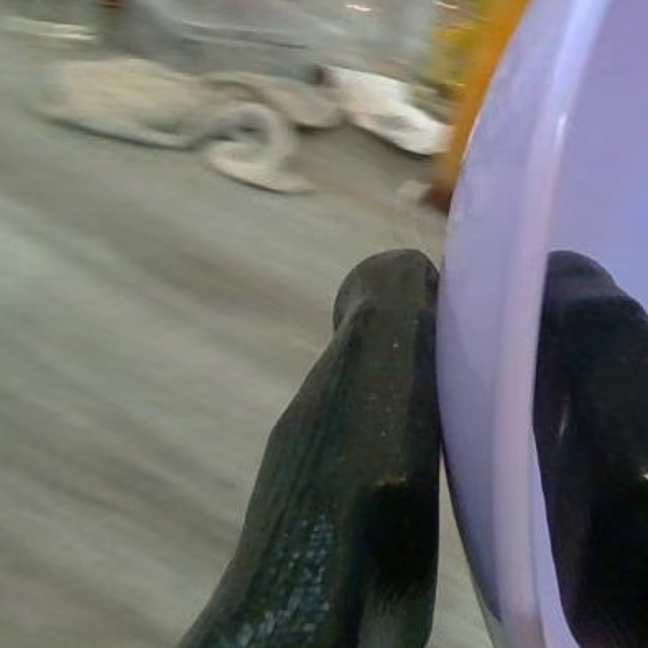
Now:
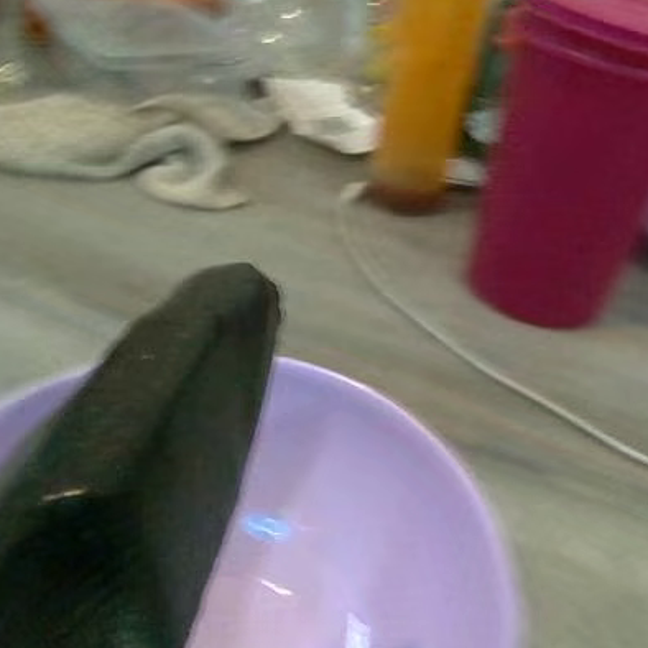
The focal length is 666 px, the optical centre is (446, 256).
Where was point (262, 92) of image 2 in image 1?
[326, 81]
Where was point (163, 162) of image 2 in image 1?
[231, 138]
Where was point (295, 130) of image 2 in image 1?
[358, 122]
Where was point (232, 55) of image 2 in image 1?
[300, 39]
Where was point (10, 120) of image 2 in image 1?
[83, 78]
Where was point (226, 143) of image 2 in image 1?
[294, 127]
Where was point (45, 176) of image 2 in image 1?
[111, 138]
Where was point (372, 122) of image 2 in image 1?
[432, 124]
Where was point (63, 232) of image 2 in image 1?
[129, 197]
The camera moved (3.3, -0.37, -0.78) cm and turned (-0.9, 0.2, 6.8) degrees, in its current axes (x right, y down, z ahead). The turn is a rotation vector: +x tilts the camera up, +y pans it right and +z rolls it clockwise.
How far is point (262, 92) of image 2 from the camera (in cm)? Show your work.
Match in image 1: (326, 81)
Lens distortion: small
Corrected for the turn = (326, 81) rotated by (0.9, -0.2, -6.8) degrees = (303, 85)
Shift in x = 303 − 262 = 41 px
Pixels from centre = 303 − 446 = -143 px
Depth = (focal length × move right − pixels from centre × move ahead) / shift = (666 × 3.3 − (-143) × (-0.78)) / 41 = (2197.8 − 111.54) / 41 = 2086.26 / 41 = 50.9 cm
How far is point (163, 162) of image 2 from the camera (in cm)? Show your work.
Match in image 1: (231, 138)
Lens distortion: small
Corrected for the turn = (231, 138) rotated by (0.9, -0.2, -6.8) degrees = (215, 154)
Shift in x = 215 − 163 = 52 px
Pixels from centre = 215 − 446 = -231 px
Depth = (focal length × move right − pixels from centre × move ahead) / shift = (666 × 3.3 − (-231) × (-0.78)) / 52 = (2197.8 − 180.18) / 52 = 2017.62 / 52 = 38.8 cm
